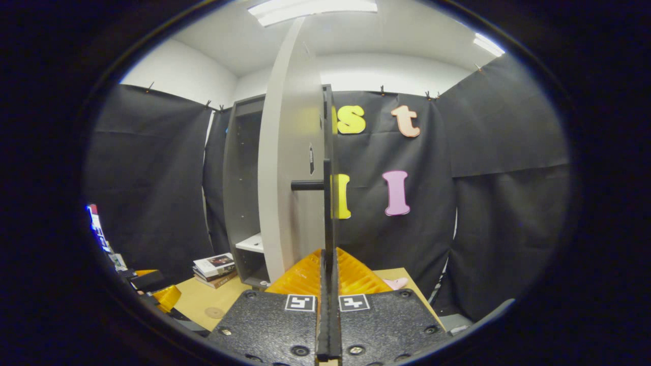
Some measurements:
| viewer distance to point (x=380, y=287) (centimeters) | 7 |
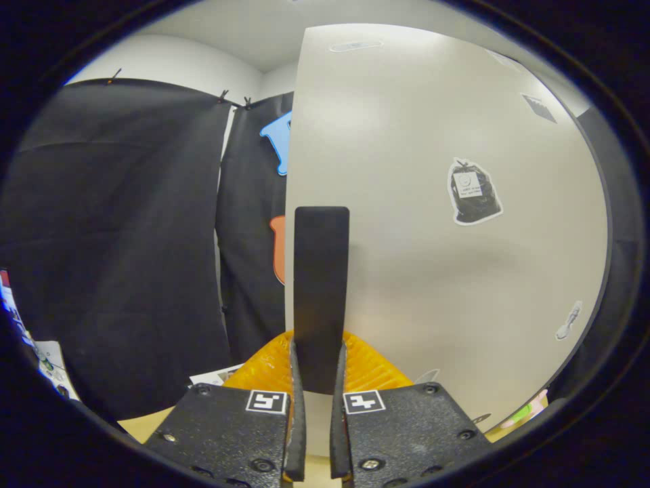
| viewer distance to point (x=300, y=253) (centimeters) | 12 |
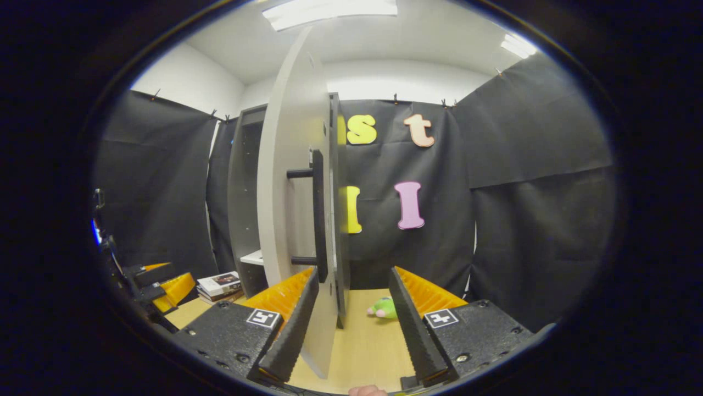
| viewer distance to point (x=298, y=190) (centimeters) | 19 |
